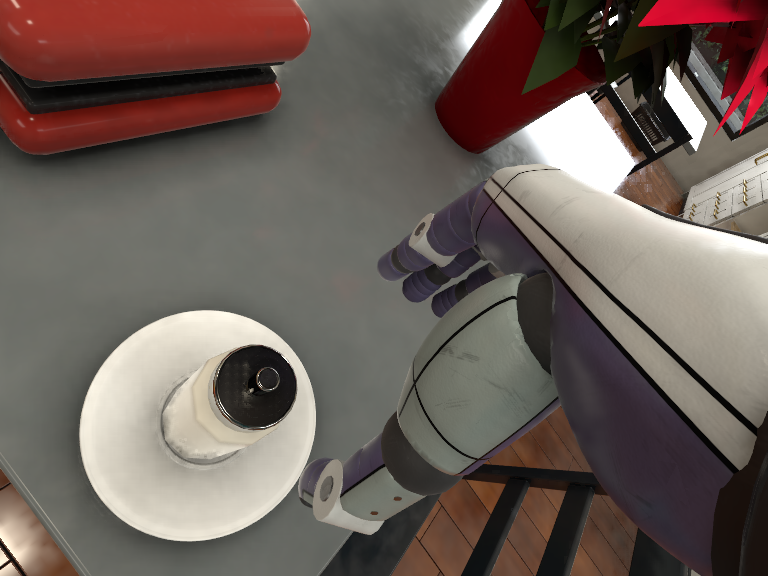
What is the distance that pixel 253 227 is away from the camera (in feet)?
1.263

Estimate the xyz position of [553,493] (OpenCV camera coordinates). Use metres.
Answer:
(0.627, 0.760, 1.565)

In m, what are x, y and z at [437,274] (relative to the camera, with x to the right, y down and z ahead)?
(0.024, -0.006, 0.194)

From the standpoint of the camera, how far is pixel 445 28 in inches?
31.49

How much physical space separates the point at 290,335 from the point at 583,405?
319 mm

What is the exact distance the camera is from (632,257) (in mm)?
66

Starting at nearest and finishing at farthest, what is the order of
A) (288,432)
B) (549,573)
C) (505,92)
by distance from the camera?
(288,432)
(549,573)
(505,92)

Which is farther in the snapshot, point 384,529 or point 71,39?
point 384,529

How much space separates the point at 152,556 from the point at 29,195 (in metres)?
0.251

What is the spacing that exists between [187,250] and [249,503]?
7.71 inches

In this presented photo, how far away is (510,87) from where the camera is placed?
556 millimetres

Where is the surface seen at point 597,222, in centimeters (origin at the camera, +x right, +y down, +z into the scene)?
(4.0, -1.2, 7.9)

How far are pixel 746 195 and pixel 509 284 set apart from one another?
13.512ft

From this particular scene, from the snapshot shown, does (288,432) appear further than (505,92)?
No

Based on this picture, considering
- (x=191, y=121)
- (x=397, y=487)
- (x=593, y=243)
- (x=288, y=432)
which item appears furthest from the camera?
(x=191, y=121)

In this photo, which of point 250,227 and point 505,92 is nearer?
point 250,227

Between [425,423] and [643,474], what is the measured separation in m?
0.044

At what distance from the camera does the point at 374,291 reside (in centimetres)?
43.9

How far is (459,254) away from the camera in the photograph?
18.3 cm

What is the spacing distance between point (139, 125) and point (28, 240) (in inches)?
4.43

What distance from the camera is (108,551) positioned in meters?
0.244

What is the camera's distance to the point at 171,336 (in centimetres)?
29.3

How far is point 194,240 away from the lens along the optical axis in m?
0.347
